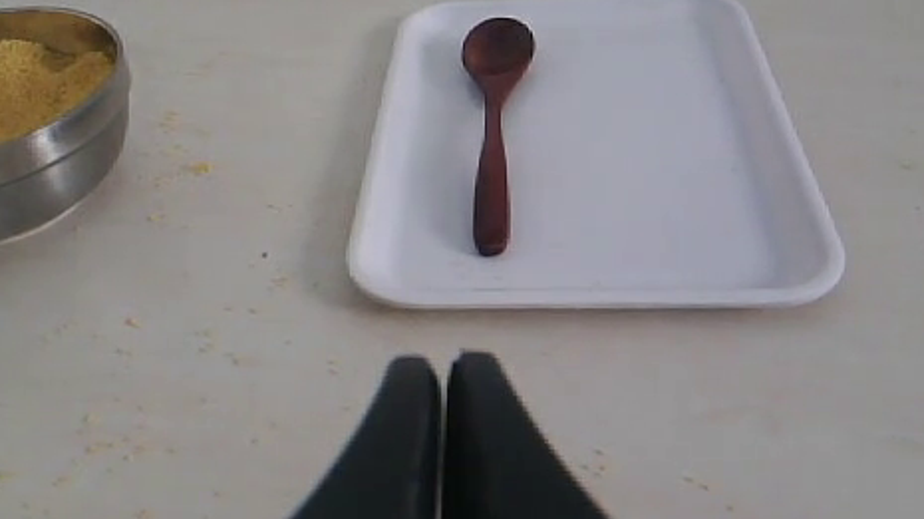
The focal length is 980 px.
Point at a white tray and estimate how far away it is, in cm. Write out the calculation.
Pixel: (662, 183)
Edges: (370, 154), (801, 147)
Apparent span = √((801 - 370)² + (154 - 147)²) = 431 px
Physical span ≈ 19.7 cm
Distance = focal length × physical span / apparent span = 980 × 19.7 / 431 = 44.8 cm
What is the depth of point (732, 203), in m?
0.428
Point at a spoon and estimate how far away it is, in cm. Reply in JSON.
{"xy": [499, 46], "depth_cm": 52.8}
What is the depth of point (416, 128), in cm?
49.1
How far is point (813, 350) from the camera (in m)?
0.356
